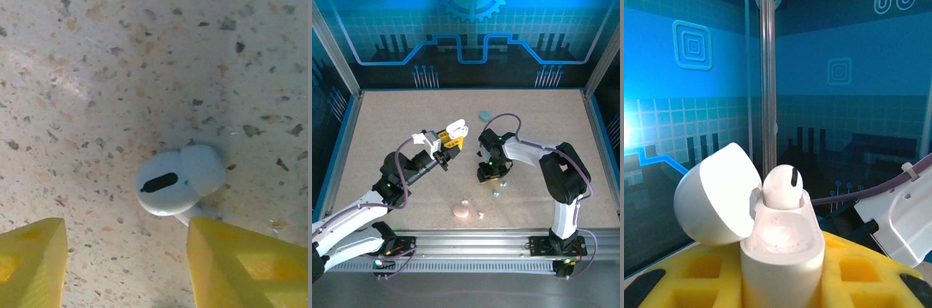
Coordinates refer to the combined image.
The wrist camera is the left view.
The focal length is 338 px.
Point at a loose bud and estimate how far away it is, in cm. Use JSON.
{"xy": [176, 182], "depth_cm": 8.9}
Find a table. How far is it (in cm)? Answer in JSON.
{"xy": [103, 28], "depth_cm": 8.2}
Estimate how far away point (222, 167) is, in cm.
8.8
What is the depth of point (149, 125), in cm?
8.9
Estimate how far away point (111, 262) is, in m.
0.12
